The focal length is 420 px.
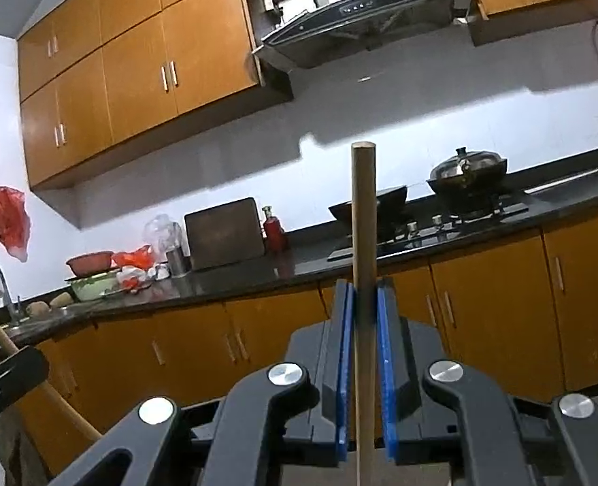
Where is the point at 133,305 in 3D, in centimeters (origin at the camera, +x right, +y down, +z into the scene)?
(-73.7, 28.8, 175.1)

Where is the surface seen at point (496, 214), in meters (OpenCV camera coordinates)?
(0.679, -0.087, 1.341)

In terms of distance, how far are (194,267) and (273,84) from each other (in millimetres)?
1023

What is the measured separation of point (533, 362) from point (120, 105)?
6.817ft

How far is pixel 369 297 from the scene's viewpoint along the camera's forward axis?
0.115m

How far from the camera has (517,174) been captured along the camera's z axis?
1.661m

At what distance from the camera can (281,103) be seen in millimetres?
1958

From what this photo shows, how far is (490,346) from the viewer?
4.239 feet

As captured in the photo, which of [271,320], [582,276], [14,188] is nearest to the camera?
[582,276]

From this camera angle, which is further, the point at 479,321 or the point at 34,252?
the point at 34,252

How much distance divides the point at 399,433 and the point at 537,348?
1.453 metres

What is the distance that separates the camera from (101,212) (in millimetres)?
2463

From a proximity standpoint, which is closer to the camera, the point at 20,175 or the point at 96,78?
the point at 96,78

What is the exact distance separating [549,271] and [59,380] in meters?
1.964

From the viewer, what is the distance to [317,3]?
1.547 metres

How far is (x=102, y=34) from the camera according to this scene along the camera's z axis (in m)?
1.824

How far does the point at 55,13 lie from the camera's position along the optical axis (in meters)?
1.928

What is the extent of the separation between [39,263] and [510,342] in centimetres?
245.8

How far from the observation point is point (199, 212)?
2172 mm

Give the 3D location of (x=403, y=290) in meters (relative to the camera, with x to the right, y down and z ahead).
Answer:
(0.337, 0.162, 1.350)

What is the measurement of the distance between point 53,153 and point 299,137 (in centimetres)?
141.4

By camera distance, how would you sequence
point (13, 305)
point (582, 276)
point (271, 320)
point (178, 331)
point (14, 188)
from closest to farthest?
1. point (582, 276)
2. point (271, 320)
3. point (178, 331)
4. point (13, 305)
5. point (14, 188)

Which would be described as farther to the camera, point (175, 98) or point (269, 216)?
point (269, 216)
